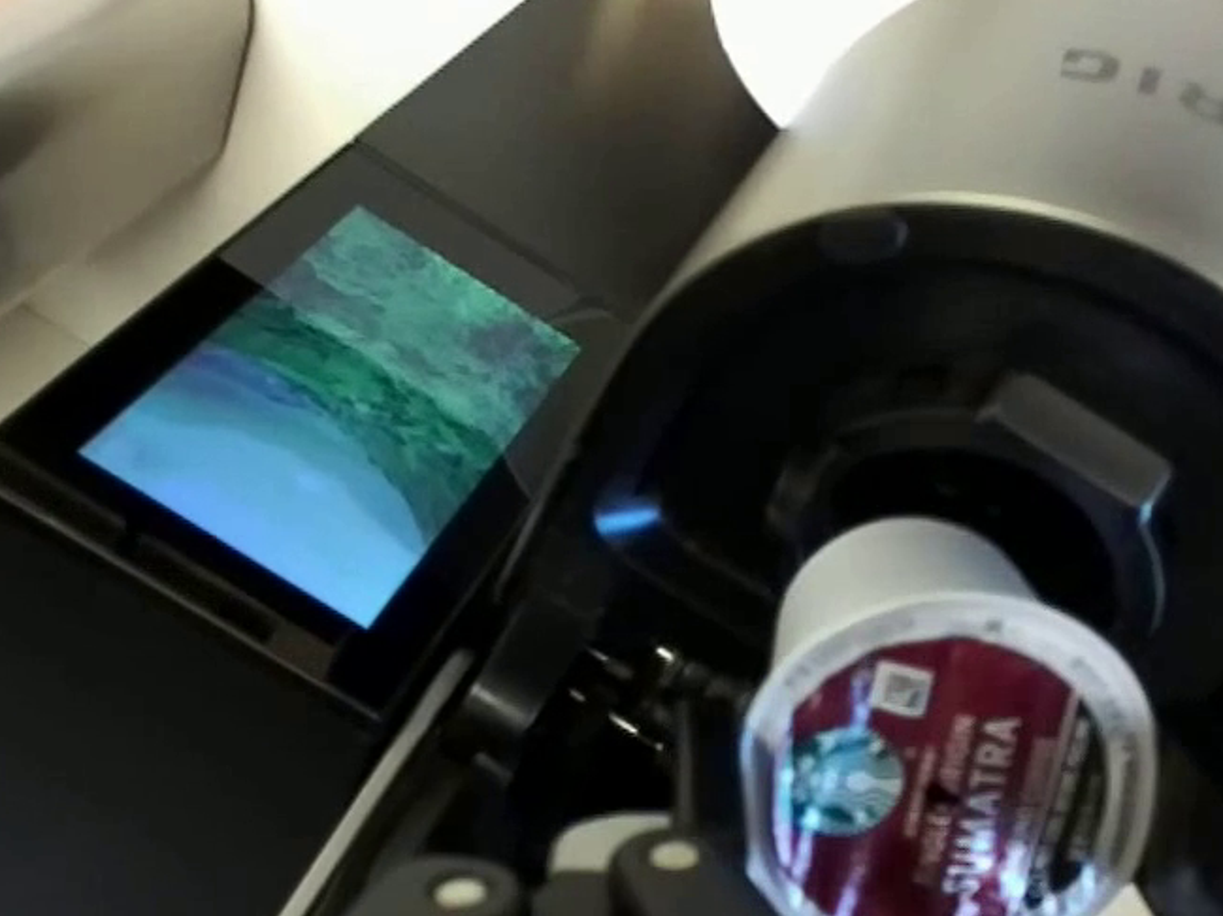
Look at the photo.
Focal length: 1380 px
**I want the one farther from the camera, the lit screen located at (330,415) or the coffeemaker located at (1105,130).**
The lit screen

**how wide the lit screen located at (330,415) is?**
5.6 centimetres

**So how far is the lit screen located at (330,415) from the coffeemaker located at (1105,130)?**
14.3 centimetres

